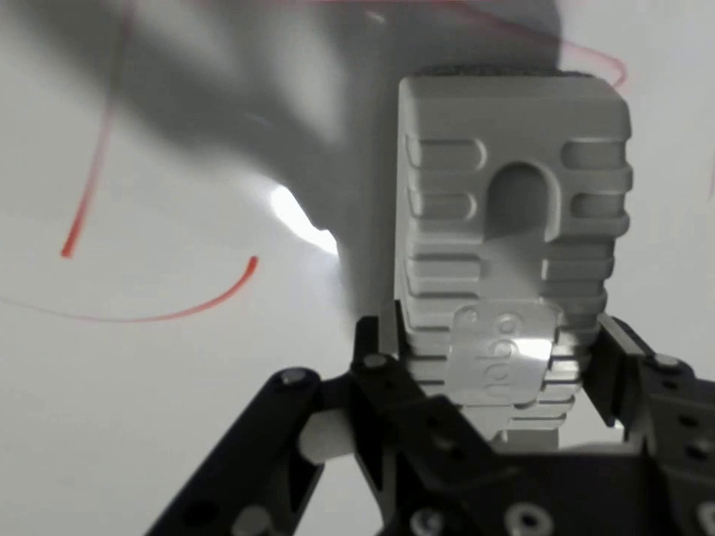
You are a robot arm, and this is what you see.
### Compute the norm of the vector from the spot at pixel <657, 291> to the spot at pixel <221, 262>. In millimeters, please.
182 millimeters

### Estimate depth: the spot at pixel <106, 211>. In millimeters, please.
172 millimeters

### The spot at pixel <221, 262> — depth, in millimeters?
189 millimeters

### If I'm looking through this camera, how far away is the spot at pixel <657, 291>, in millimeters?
229 millimeters

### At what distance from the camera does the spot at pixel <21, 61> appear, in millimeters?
140 millimeters

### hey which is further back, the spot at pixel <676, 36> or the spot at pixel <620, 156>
The spot at pixel <676, 36>

